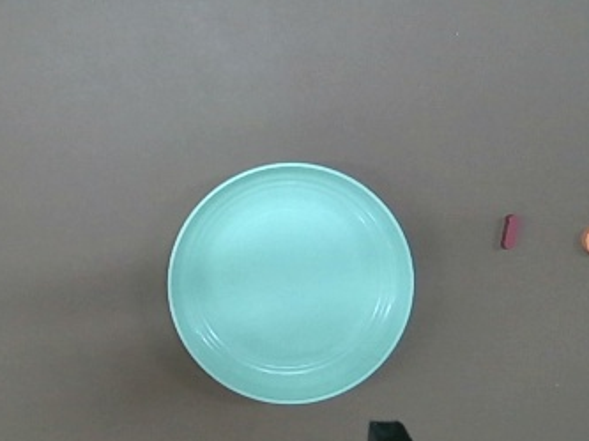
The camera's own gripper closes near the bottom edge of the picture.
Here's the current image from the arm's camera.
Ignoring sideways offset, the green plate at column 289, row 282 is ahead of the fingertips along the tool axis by 40 centimetres.
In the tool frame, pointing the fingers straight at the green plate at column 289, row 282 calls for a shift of 7 centimetres to the right and 6 centimetres down.
